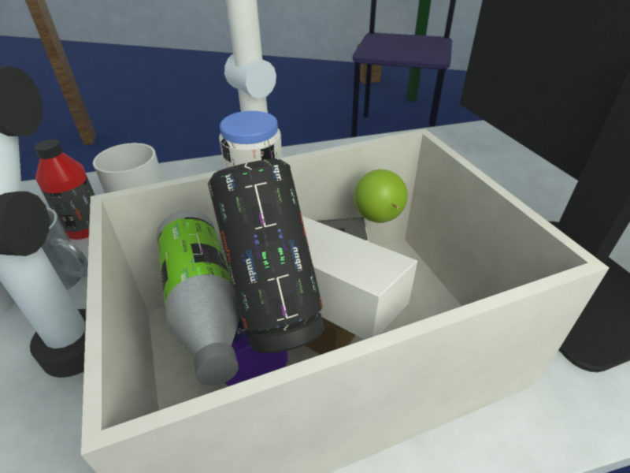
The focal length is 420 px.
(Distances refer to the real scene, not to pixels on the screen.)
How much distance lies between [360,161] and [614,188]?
260 mm

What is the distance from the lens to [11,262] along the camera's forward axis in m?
0.36

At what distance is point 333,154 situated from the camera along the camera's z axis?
1.549 ft

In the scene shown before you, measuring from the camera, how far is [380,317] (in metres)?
0.33

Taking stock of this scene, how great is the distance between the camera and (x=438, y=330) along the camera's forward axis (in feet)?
0.94

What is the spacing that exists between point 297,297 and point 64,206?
17.46 inches

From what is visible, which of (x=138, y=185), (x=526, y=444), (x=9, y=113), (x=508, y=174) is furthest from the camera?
(x=508, y=174)

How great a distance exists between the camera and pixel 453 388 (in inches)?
14.13

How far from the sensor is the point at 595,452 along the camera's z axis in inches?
15.13

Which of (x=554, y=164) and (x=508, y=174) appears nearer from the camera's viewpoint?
(x=554, y=164)

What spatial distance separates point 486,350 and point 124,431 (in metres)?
0.26

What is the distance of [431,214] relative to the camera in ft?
1.73

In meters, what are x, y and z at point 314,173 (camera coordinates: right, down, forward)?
(0.000, -0.072, 0.478)

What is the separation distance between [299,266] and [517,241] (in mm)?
222

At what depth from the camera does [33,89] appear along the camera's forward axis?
352 mm

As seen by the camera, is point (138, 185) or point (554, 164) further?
point (138, 185)

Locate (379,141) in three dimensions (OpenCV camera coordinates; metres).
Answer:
(0.075, -0.111, 0.488)

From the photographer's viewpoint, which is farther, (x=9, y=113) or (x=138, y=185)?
(x=138, y=185)

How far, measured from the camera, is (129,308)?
1.319 feet

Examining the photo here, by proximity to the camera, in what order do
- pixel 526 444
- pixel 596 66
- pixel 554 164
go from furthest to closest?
pixel 554 164 > pixel 596 66 > pixel 526 444

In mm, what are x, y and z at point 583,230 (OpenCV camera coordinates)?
(297, -7, 462)

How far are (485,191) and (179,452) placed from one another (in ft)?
1.16

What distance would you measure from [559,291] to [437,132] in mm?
617
